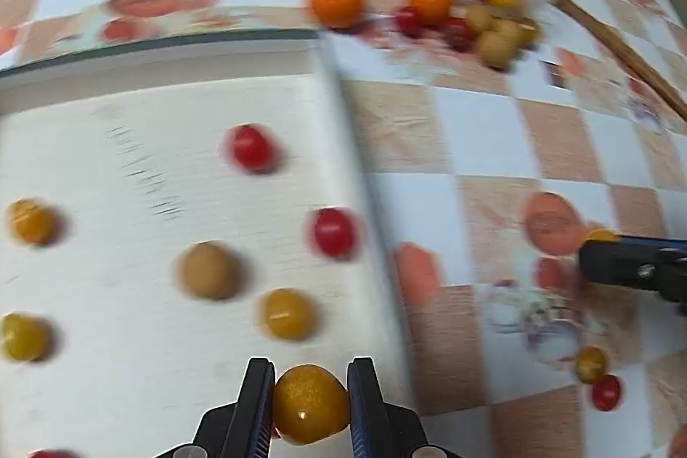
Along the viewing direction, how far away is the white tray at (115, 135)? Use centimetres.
The camera is 21.2 cm from the white tray at (115, 135).
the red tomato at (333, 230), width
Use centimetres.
roughly 2.0 cm
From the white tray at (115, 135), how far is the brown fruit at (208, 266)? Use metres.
About 0.096 m.
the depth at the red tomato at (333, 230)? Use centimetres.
Depth: 19.8 cm.
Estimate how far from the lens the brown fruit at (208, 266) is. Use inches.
About 7.0 in from the camera.
